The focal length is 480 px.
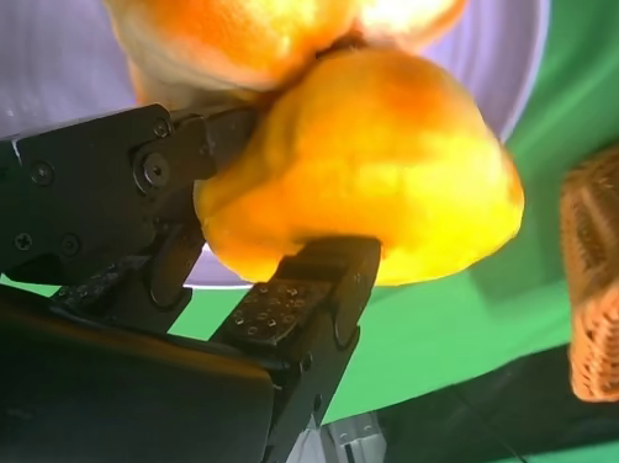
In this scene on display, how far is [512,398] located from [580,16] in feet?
2.147

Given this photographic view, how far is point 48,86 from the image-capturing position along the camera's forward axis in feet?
0.545

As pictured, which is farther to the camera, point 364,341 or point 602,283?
point 364,341

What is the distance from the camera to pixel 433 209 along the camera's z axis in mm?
158

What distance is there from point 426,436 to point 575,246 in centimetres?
58.1

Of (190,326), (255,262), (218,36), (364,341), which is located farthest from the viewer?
(364,341)

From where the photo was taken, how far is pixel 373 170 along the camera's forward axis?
0.149 meters

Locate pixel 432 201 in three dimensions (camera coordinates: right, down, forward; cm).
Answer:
(3.9, -0.9, 15.6)

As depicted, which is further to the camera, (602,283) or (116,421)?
(602,283)

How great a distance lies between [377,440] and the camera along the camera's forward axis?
0.760 metres

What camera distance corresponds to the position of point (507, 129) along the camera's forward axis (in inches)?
7.58

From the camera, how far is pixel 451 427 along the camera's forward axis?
0.730m

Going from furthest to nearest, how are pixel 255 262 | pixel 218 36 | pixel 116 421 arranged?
pixel 255 262 > pixel 218 36 > pixel 116 421

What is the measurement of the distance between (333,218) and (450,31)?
8.4 centimetres

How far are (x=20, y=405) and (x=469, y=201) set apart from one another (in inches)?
5.45

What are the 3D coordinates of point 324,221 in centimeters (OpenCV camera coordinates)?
(0.5, -0.3, 16.2)

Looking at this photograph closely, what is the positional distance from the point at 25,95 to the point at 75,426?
5.50 inches

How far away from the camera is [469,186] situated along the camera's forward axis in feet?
0.519

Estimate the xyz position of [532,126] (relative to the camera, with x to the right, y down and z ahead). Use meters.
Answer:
(0.104, -0.049, 0.231)

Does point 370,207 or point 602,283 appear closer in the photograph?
point 370,207

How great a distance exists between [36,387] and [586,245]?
0.241 m

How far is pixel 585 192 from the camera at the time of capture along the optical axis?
0.248 m

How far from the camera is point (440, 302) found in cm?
35.0
